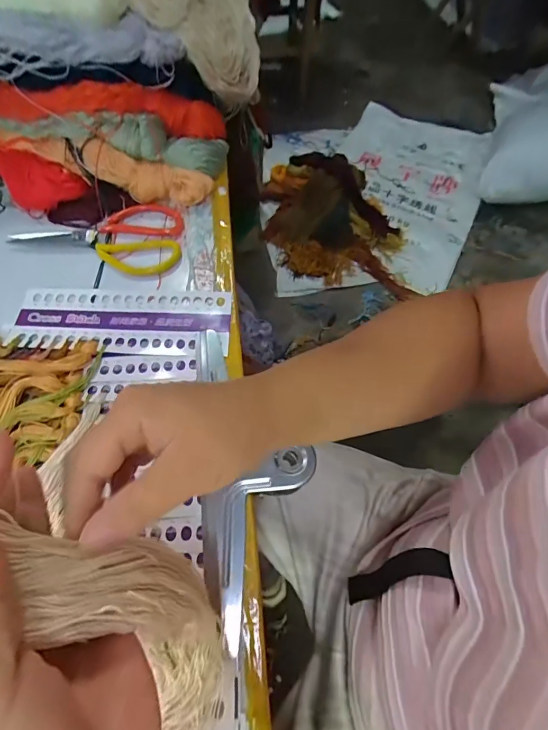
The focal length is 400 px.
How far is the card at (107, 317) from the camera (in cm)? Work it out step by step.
Endpoints: (12, 323), (230, 327)
Real size ~ 24.7 cm
Size in the image = sqrt((230 - 12)**2 + (327 - 323)**2) = 218 px
Distance = focal length * real size / size in the image = 400 * 24.7 / 218 = 45.3 cm
